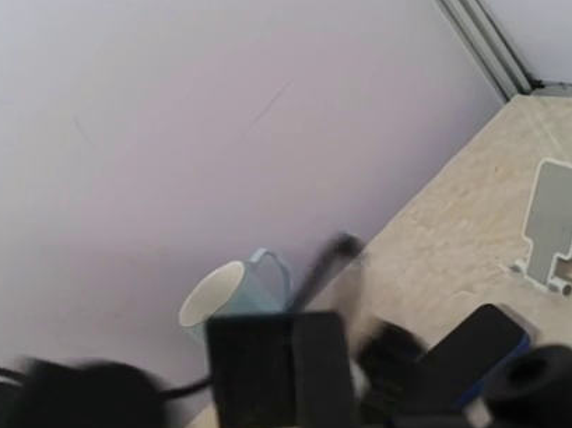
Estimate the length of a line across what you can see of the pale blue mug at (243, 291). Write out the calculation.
True size ≈ 12.3 cm
Opposite edges: (179, 321), (289, 271)
Apparent size = √((289 − 179)² + (321 − 271)²) = 121 px
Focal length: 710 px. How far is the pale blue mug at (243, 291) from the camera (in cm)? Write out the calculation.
Distance from the camera = focal length × true size / apparent size = 710 × 12.3 / 121 = 72.2 cm
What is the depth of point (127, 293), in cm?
74.8
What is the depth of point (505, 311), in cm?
54.5
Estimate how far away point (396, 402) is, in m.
0.298
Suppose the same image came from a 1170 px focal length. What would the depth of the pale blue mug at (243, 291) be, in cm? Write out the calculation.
Distance from the camera = focal length × true size / apparent size = 1170 × 12.3 / 121 = 118.9 cm
